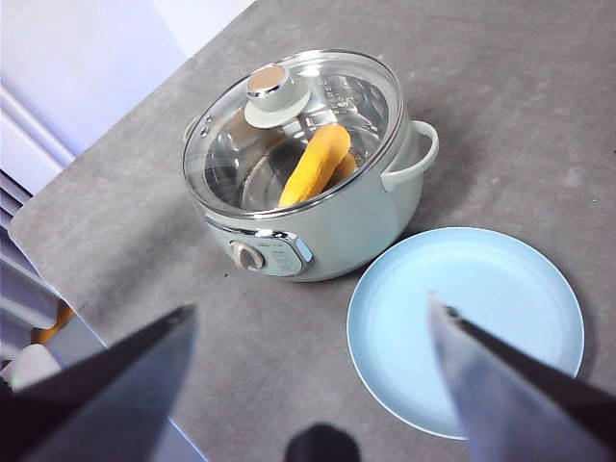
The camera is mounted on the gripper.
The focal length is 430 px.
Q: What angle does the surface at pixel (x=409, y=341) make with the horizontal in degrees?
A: 1
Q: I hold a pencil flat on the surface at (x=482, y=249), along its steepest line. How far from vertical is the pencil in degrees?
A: 59
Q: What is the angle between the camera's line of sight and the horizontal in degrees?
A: 49
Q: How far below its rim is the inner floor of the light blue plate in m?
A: 0.018
